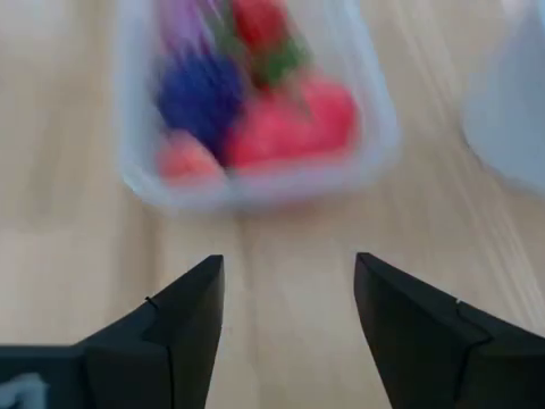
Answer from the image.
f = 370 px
How far apart, point to point, are the point at (x=175, y=149) and the point at (x=420, y=157)?
1: 11.6 in
2: 53.2 in
3: 5.4 in
4: 24.9 in
-> 3
How far from the camera would you say the point at (x=175, y=149) is?
1: 6.9 in
2: 3.2 in
-> 1
From the camera, how far is the point at (x=288, y=153)?
1: 6.4 in
2: 4.0 in
-> 1
Measure how far the point at (x=216, y=367) and the point at (x=185, y=55) are from each other.
1: 6.2 in
2: 3.9 in
3: 2.5 in
-> 1
Check if the point at (x=506, y=205) is closer to camera than the point at (x=216, y=367).
1: No
2: Yes
-> 1
Find the depth of the point at (x=420, y=157).
1: 14.9 in
2: 8.5 in
-> 2
